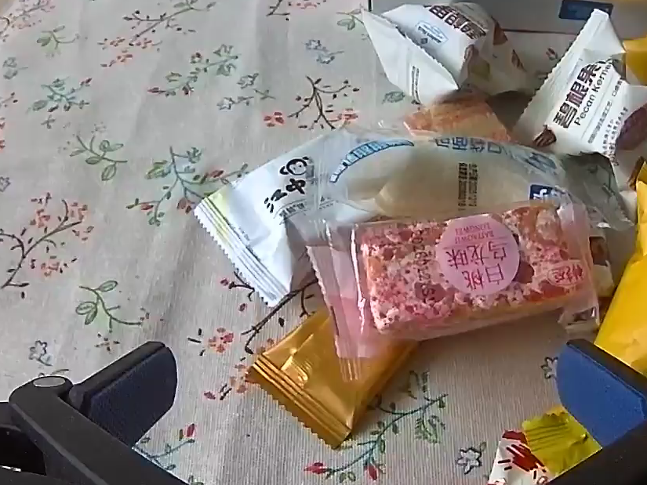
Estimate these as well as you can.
**Which way must the small gold packet located at column 328, row 385 move to reach the pink bar, left or right?
A. left B. right**
B.

**Tell me the move, in the camera's own directions (left/right, up/down, forward/back), that brings the pink bar located at column 461, row 275 to where the long white packet located at column 367, row 189 is.
A. right 0.03 m, up 0.03 m, forward 0.02 m B. right 0.03 m, down 0.03 m, forward 0.02 m C. left 0.03 m, up 0.03 m, forward 0.02 m D. left 0.03 m, down 0.03 m, forward 0.02 m**
C.

**is the pink bar narrow enough for a gripper opening of 0.08 m?
A. Yes B. No**
A.

**To bring the small gold packet located at column 328, row 385 over to the long white packet located at column 367, row 189, does the robot need to move it down or up in the image?
A. down B. up**
B.

